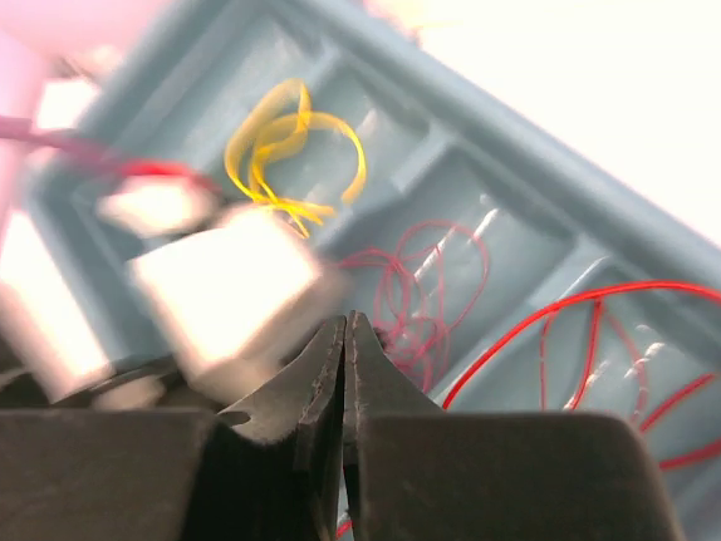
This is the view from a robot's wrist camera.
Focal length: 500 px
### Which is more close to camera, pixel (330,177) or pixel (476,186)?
pixel (476,186)

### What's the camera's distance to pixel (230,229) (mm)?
approximately 183 millimetres

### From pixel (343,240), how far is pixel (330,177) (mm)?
approximately 106 millimetres

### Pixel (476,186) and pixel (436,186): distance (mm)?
approximately 32 millimetres

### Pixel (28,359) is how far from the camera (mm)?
approximately 159 millimetres

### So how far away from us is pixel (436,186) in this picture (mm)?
approximately 343 millimetres

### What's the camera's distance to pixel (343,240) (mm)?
approximately 332 millimetres

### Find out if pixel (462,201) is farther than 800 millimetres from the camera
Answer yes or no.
no

